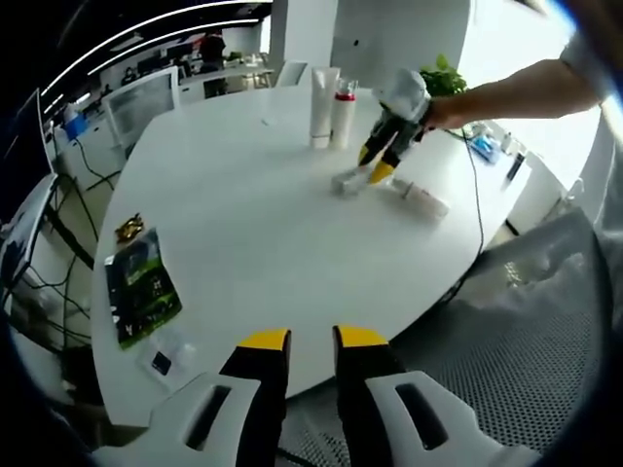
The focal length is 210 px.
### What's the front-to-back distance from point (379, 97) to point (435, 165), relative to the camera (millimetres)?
The additional distance from the camera to point (435, 165), beyond point (379, 97), is 219 mm.

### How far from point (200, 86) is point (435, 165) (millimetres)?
From point (435, 165) to point (200, 86) it is 2321 mm.

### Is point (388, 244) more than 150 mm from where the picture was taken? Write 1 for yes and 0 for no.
1

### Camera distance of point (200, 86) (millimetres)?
Point (200, 86) appears at a camera distance of 1515 mm.

